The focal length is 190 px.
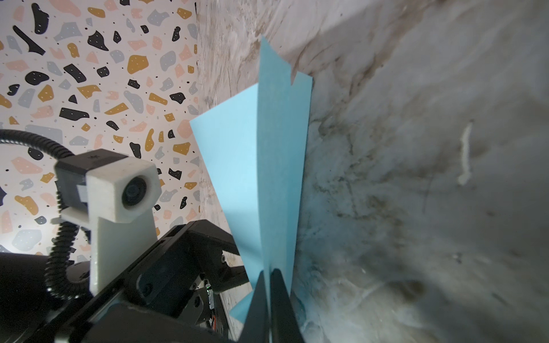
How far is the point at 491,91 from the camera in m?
0.06

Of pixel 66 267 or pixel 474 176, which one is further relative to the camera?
pixel 66 267

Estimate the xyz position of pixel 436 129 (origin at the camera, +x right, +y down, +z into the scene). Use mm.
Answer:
(59, -13, 69)

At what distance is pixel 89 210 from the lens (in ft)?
0.36

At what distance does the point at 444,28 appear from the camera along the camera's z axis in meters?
0.07

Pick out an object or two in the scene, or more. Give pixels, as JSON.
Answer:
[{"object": "paper plane", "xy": [267, 163]}]

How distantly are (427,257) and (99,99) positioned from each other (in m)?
0.74

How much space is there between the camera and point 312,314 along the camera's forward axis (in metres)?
0.14

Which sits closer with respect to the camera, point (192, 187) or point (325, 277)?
point (325, 277)

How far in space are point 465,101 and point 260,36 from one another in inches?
7.13

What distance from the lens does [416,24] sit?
0.240 feet

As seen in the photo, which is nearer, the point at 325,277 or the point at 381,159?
the point at 381,159

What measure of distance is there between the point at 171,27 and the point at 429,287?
0.75 m

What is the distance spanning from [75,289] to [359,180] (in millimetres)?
205

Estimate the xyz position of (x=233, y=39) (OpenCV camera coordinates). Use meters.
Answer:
(-0.051, -0.167, 0.263)

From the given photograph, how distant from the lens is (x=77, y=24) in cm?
48.9

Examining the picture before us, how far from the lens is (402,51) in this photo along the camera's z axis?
0.256 feet

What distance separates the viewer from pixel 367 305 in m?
0.10
